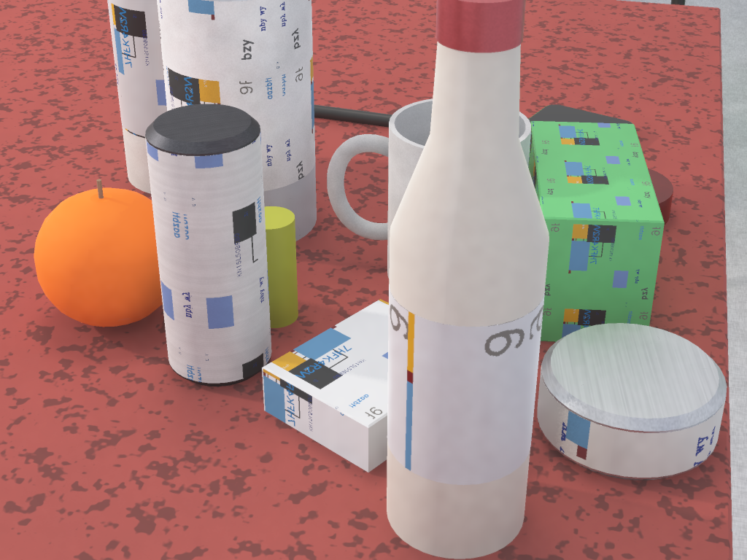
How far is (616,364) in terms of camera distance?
54.7 centimetres

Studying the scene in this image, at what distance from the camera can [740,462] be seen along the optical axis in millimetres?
1893

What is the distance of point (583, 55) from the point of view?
100.9 cm

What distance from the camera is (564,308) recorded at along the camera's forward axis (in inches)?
24.20

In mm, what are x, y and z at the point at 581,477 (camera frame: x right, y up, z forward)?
(94, -90, 532)

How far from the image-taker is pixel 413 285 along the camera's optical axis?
430 mm

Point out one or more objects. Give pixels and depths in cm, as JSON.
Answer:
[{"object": "bottle", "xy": [466, 299], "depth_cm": 42.2}, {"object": "box", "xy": [595, 224], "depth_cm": 58.9}]

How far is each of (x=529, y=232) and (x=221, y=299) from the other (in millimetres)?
191

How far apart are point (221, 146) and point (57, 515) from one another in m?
0.177

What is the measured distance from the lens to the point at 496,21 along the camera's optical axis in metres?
0.386

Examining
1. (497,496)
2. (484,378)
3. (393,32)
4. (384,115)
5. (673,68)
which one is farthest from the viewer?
(393,32)

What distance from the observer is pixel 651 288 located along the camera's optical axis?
1.985 feet

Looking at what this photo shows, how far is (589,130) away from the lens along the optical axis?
682 mm

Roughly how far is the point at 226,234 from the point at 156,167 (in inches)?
1.74

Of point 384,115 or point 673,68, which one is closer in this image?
point 384,115

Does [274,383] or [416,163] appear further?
[416,163]

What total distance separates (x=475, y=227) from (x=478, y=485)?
0.375 ft

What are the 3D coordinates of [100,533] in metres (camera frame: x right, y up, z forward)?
(-0.116, -0.108, 0.499)
